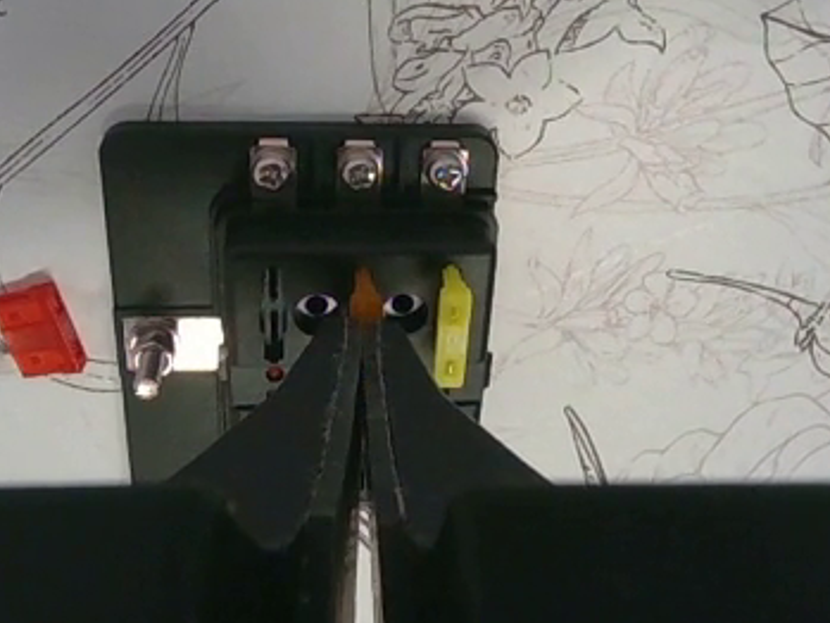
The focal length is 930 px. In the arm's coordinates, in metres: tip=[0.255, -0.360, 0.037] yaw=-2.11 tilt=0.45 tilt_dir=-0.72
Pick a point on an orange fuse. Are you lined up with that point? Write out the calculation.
Orange fuse: at (367, 296)
Going straight down, the gripper lands at: (329, 300)
Offset right in the image: about 0.006 m
Offset up in the image: about 0.002 m
Image right, in the arm's axes = (cos(yaw), sin(yaw)) = (cos(-2.11), sin(-2.11)) = (-0.513, -0.858)
Image up, in the arm's axes = (-sin(yaw), cos(yaw)) = (0.858, -0.513)
Move = offset right * image right + offset up * image up = 0.006 * (-0.513, -0.858) + 0.002 * (0.858, -0.513) = (-0.001, -0.006) m
Goal = tip + move = (0.255, -0.360) + (-0.001, -0.006) = (0.254, -0.366) m
Length of the move = sqrt((-0.001)^2 + (-0.006)^2) = 0.006 m
Lined up (within 0.02 m)? 0.006 < 0.02, so yes
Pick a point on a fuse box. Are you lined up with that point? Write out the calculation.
Fuse box: at (174, 205)
Going straight down, the gripper lands at: (329, 300)
Offset right in the image: about -0.027 m
Offset up in the image: about 0.013 m
Image right, in the arm's axes = (cos(yaw), sin(yaw)) = (cos(-2.11), sin(-2.11)) = (-0.513, -0.858)
Image up, in the arm's axes = (-sin(yaw), cos(yaw)) = (0.858, -0.513)
Move = offset right * image right + offset up * image up = -0.027 * (-0.513, -0.858) + 0.013 * (0.858, -0.513) = (0.025, 0.016) m
Goal = tip + move = (0.255, -0.360) + (0.025, 0.016) = (0.280, -0.344) m
Length of the move = sqrt(0.025^2 + 0.016^2) = 0.030 m
Lined up (within 0.02 m)? 0.030 >= 0.02, so no
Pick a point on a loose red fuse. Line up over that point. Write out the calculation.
Loose red fuse: at (41, 329)
Going straight down, the gripper lands at: (329, 300)
Offset right in the image: about -0.055 m
Offset up in the image: about -0.015 m
Image right, in the arm's axes = (cos(yaw), sin(yaw)) = (cos(-2.11), sin(-2.11)) = (-0.513, -0.858)
Image up, in the arm's axes = (-sin(yaw), cos(yaw)) = (0.858, -0.513)
Move = offset right * image right + offset up * image up = -0.055 * (-0.513, -0.858) + (-0.015) * (0.858, -0.513) = (0.015, 0.055) m
Goal = tip + move = (0.255, -0.360) + (0.015, 0.055) = (0.270, -0.305) m
Length of the move = sqrt(0.015^2 + 0.055^2) = 0.057 m
Lined up already (within 0.02 m)? 0.057 >= 0.02, so no
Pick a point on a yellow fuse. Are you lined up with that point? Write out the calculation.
Yellow fuse: at (455, 324)
Going straight down, the gripper lands at: (329, 300)
Offset right in the image: about 0.021 m
Offset up in the image: about -0.004 m
Image right, in the arm's axes = (cos(yaw), sin(yaw)) = (cos(-2.11), sin(-2.11)) = (-0.513, -0.858)
Image up, in the arm's axes = (-sin(yaw), cos(yaw)) = (0.858, -0.513)
Move = offset right * image right + offset up * image up = 0.021 * (-0.513, -0.858) + (-0.004) * (0.858, -0.513) = (-0.014, -0.016) m
Goal = tip + move = (0.255, -0.360) + (-0.014, -0.016) = (0.241, -0.376) m
Length of the move = sqrt((-0.014)^2 + (-0.016)^2) = 0.021 m
Lined up (within 0.02 m)? 0.021 >= 0.02, so no
